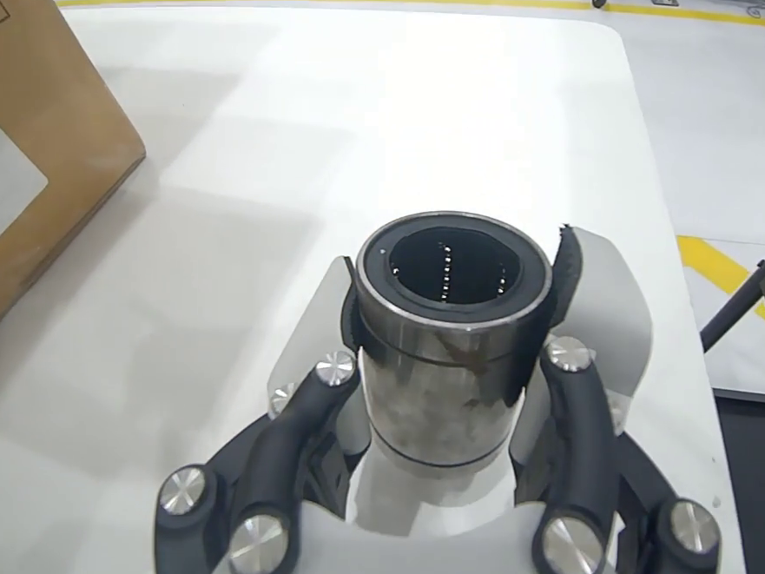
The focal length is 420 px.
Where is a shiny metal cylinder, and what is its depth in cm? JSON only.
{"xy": [445, 353], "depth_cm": 9.2}
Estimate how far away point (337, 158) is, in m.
0.27
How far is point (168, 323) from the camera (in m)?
0.20
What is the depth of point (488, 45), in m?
0.35
